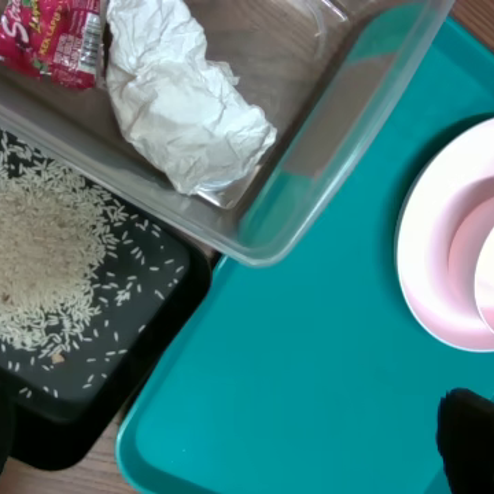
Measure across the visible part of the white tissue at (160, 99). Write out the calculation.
Physical size ≈ 6.5 cm
Edges: (121, 128), (212, 62)
Apparent size = √((212 - 121)² + (128 - 62)²) = 112 px
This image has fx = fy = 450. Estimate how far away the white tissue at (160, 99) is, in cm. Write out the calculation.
Distance from the camera = focal length · physical size / apparent size = 450 · 6.5 / 112 = 26.1 cm
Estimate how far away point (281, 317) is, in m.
0.343
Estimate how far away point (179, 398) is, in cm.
34.5
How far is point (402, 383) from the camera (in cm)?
37.7
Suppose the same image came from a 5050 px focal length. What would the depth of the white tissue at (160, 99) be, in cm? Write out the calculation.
Distance from the camera = focal length · physical size / apparent size = 5050 · 6.5 / 112 = 293.1 cm
